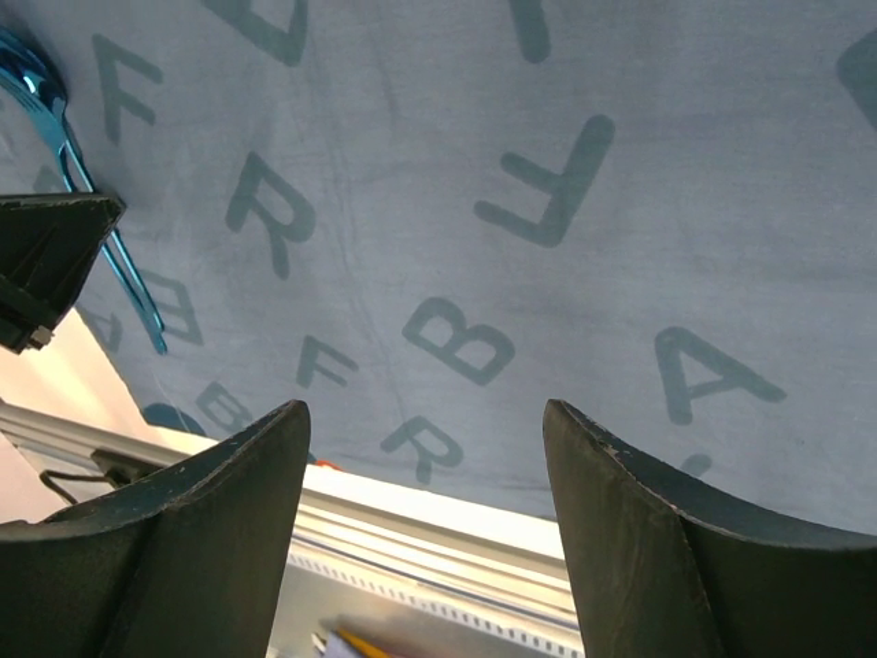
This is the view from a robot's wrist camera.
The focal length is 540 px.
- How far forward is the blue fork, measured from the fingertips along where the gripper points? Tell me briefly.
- Looking down the gripper's axis, the fingertips are behind the blue fork by 19.4cm.
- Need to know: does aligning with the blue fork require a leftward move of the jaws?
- Yes.
